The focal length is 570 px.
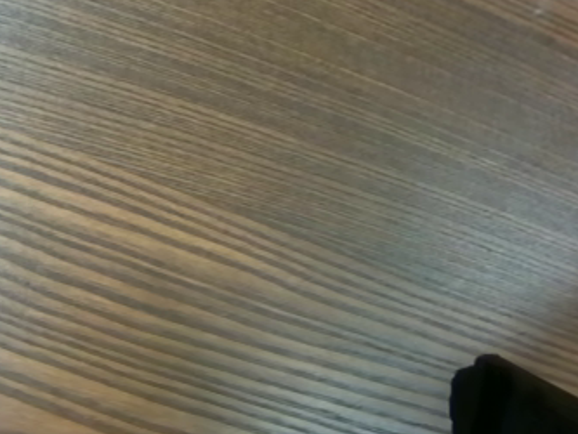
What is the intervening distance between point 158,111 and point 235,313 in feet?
0.313

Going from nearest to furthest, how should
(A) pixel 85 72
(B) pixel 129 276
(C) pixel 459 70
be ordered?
(A) pixel 85 72 < (B) pixel 129 276 < (C) pixel 459 70

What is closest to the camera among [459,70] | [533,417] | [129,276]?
[533,417]

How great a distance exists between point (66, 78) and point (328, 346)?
0.548 ft

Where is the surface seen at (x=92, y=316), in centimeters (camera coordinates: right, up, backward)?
(-8.5, -4.3, -23.7)

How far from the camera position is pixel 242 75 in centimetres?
23.2

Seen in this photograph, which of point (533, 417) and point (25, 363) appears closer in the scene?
point (533, 417)

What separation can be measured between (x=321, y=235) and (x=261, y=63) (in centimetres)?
8.0

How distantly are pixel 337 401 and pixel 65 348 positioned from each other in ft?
0.427

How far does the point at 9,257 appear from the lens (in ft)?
0.727

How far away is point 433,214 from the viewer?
27.0 centimetres

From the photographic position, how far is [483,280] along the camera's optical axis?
286 mm

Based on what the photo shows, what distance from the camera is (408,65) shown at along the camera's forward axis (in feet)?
0.824

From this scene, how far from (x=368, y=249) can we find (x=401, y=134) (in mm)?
53

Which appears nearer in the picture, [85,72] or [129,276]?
[85,72]

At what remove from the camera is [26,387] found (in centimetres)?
23.6

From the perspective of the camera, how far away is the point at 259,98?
0.774 feet

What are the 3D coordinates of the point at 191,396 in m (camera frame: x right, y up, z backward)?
(-0.045, -0.082, -0.258)

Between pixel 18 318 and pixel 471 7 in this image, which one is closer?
pixel 18 318

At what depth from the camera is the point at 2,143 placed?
0.211 m

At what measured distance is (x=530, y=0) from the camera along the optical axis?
0.853 feet

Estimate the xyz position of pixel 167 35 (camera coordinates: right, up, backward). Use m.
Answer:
(-0.049, 0.073, -0.220)

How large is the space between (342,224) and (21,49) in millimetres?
155
